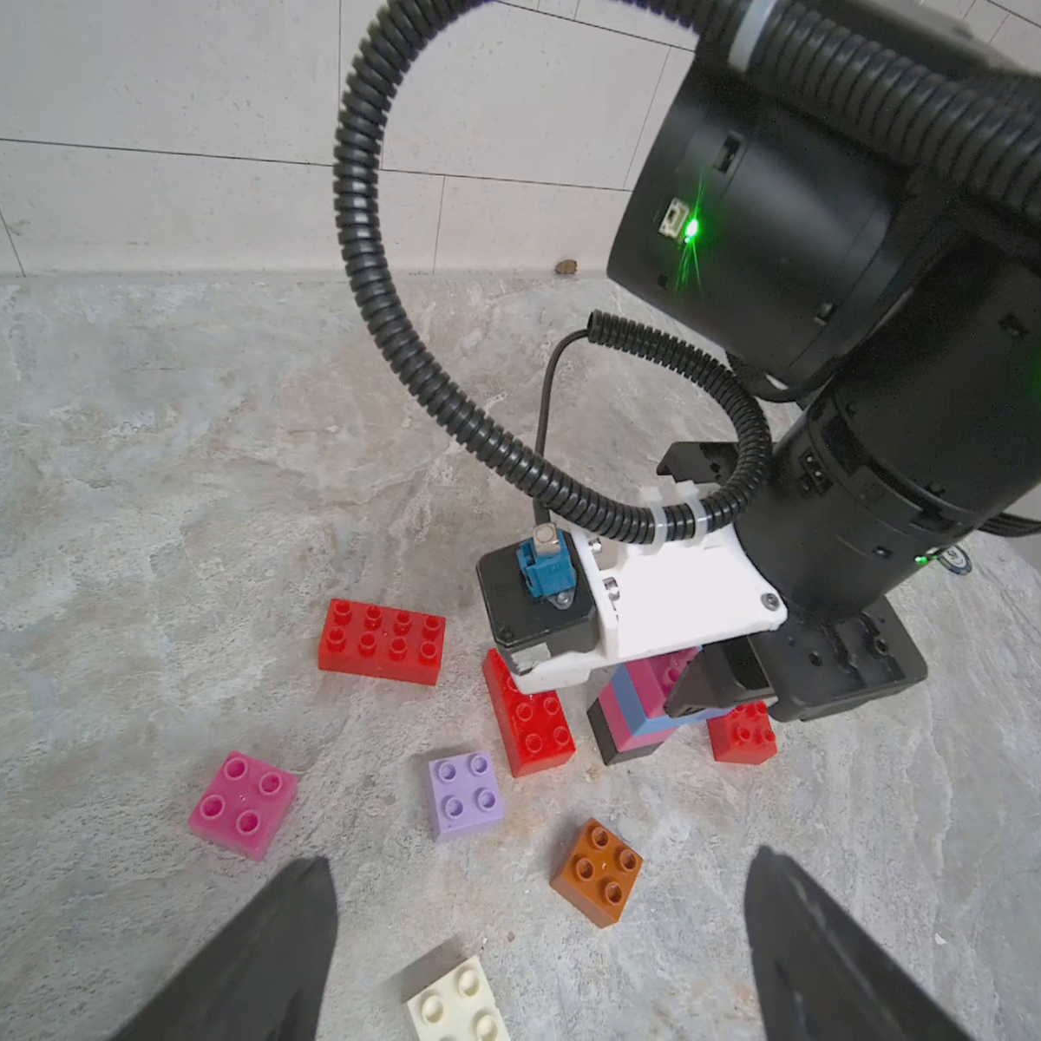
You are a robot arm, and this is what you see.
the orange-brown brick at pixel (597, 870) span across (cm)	3
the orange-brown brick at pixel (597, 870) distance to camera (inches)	11
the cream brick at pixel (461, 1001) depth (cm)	23
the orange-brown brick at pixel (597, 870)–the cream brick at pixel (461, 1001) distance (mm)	75
